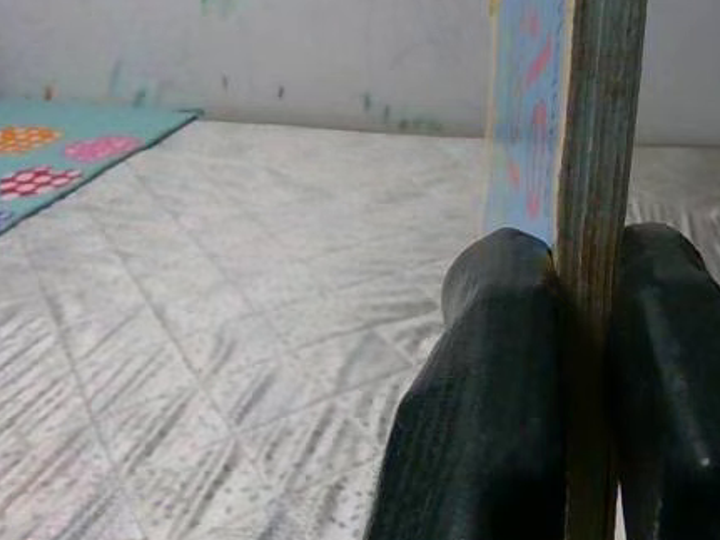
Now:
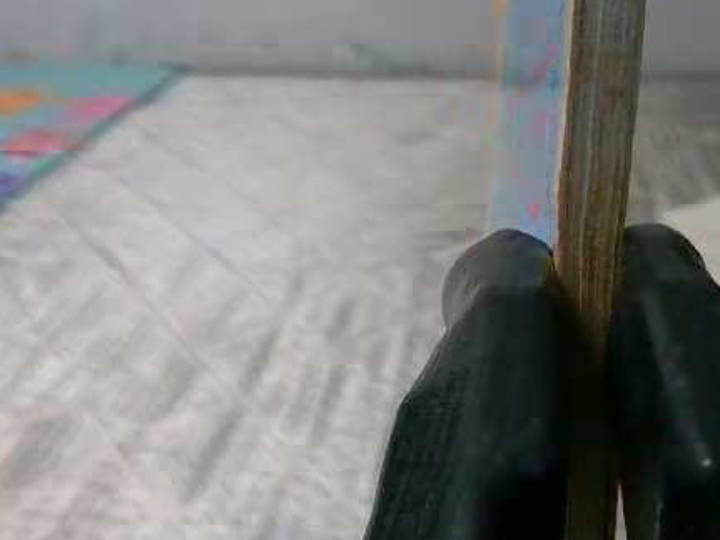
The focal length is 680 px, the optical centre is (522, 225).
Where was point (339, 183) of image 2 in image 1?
[308, 241]
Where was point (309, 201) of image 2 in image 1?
[272, 259]
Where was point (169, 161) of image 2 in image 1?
[151, 207]
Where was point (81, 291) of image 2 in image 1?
[14, 342]
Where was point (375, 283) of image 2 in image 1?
[307, 356]
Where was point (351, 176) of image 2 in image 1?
[322, 235]
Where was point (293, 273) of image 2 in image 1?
[228, 338]
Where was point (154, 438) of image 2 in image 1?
[20, 519]
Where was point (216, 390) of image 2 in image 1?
[104, 466]
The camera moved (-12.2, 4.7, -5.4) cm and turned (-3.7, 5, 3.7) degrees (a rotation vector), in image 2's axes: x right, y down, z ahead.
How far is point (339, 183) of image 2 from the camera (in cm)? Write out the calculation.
In image 1: (308, 241)
Lens distortion: small
Corrected for the turn = (308, 241) rotated by (3.7, -5, -3.7) degrees = (241, 213)
Disparity in x = 241 − 339 = -98 px
Pixels from centre = 241 − 522 = -281 px
Depth = (focal length × move right − pixels from centre × move ahead) ÷ disparity = (680 × (-12.2) − (-281) × (-5.4)) ÷ (-98) = (-8296 − 1517.4) ÷ (-98) = -9813.4 ÷ (-98) = 100.1 cm
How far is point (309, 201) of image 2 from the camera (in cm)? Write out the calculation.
In image 1: (272, 259)
Lens distortion: small
Corrected for the turn = (272, 259) rotated by (3.7, -5, -3.7) degrees = (204, 234)
Disparity in x = 204 − 309 = -105 px
Pixels from centre = 204 − 522 = -318 px
Depth = (focal length × move right − pixels from centre × move ahead) ÷ disparity = (680 × (-12.2) − (-318) × (-5.4)) ÷ (-105) = (-8296 − 1717.2) ÷ (-105) = -10013.2 ÷ (-105) = 95.4 cm
